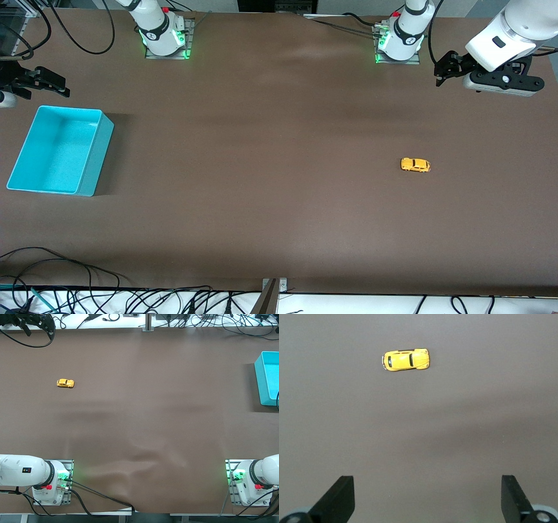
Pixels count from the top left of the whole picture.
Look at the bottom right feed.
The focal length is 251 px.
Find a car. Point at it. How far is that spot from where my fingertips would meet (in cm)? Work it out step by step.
Where the fingertips would meet: at (428, 479), depth ≈ 16.4 cm
Car: at (405, 359), depth ≈ 56.4 cm
Forward = object depth - fingertip depth = 56.4 - 16.4 = 40.0 cm
Right of the fingertips ≈ -7.8 cm
Down from the fingertips ≈ -11.9 cm
Straight-line distance = √(forward² + right² + down²) = √(40.0² + (-7.8)² + (-11.9)²) = 42.5 cm
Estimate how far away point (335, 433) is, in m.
0.641
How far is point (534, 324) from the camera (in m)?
0.571
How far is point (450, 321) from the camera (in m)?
0.578
